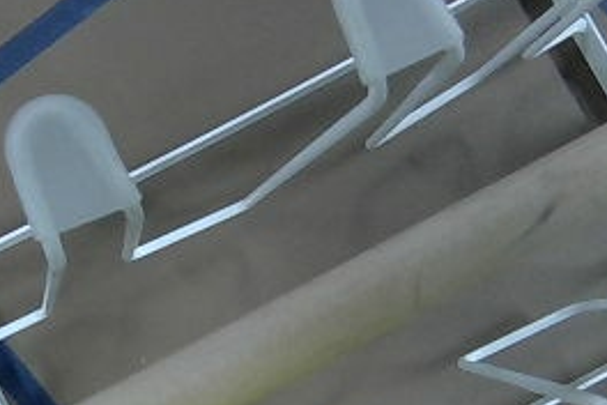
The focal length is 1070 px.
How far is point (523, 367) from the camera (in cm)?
35.1
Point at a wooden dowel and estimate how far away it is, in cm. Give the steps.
Location: (433, 284)
Opposite edges: (428, 219), (465, 286)
Apparent span = √((465 − 428)² + (286 − 219)²) = 77 px
Real span ≈ 1.3 cm
Depth = focal length × real span ÷ apparent span = 1070 × 1.3 ÷ 77 = 18.1 cm
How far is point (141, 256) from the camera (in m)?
0.35
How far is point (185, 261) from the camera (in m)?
0.35
